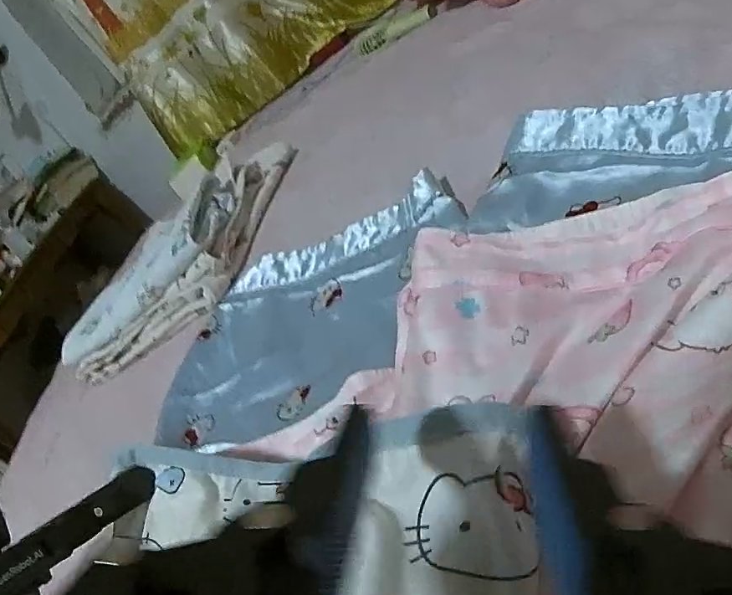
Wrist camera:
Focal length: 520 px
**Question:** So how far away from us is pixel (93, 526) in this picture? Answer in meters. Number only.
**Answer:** 0.225

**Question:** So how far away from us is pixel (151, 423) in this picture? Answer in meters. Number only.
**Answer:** 0.429

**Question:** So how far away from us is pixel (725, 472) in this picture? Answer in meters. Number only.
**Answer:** 0.104

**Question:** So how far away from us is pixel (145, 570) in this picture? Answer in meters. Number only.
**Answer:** 0.075

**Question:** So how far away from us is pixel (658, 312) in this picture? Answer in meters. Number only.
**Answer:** 0.152

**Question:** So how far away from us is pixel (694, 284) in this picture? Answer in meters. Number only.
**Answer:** 0.150

